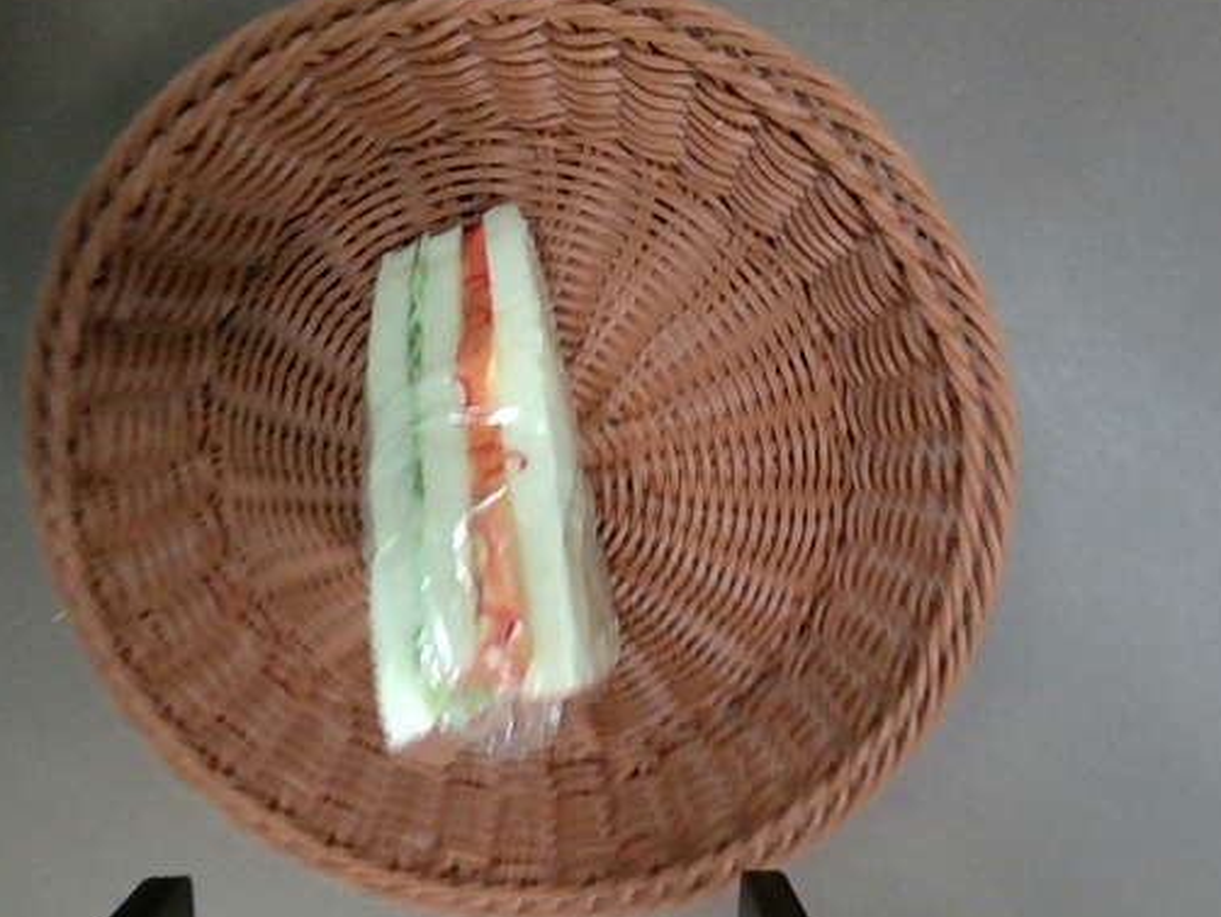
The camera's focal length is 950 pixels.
The basket less wide than 18 inches?
[A] No
[B] Yes
[B] Yes
Which one is less deep in the scene, the sandwich or the basket?
[A] the sandwich
[B] the basket
[A] the sandwich
Report the point-to-point distance between the basket at (840, 339) and the sandwich at (480, 497).
[A] 9.0 inches
[B] 5.2 inches
[C] 3.0 inches
[B] 5.2 inches
